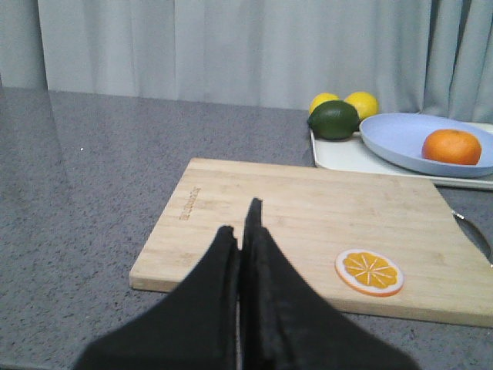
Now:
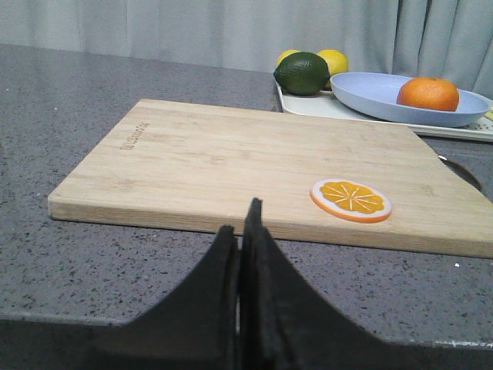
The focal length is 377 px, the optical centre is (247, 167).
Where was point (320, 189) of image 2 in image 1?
[343, 261]
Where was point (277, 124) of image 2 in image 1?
[309, 183]
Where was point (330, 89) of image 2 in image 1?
[361, 130]
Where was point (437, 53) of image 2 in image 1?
[469, 88]
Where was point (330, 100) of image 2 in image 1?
[360, 145]
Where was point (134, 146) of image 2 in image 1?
[190, 216]
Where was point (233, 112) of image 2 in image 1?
[270, 170]
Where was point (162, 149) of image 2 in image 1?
[212, 217]
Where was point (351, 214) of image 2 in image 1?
[368, 289]
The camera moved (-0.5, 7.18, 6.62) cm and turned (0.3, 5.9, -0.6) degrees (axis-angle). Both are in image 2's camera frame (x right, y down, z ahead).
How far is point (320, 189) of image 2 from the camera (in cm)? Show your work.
In image 1: (343, 261)
Lens distortion: small
Without the rotation = (343, 261) rotated by (-0.3, -5.9, 0.6) degrees = (302, 262)
Parallax in y = 262 - 189 = 73 px
Pixels from centre = 262 - 167 = 95 px
Depth = (focal length * move down - pixels from centre * move ahead) / parallax = (377 * 7.18 - 95 * 6.62) / 73 = (2706.86 - 628.9) / 73 = 2077.96 / 73 = 28.5 cm
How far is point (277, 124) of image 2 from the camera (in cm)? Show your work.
In image 1: (309, 183)
Lens distortion: small
Without the rotation = (309, 183) rotated by (-0.3, -5.9, 0.6) degrees = (269, 185)
Parallax in y = 185 - 124 = 61 px
Pixels from centre = 185 - 167 = 18 px
Depth = (focal length * move down - pixels from centre * move ahead) / parallax = (377 * 7.18 - 18 * 6.62) / 61 = (2706.86 - 119.16) / 61 = 2587.7 / 61 = 42.4 cm
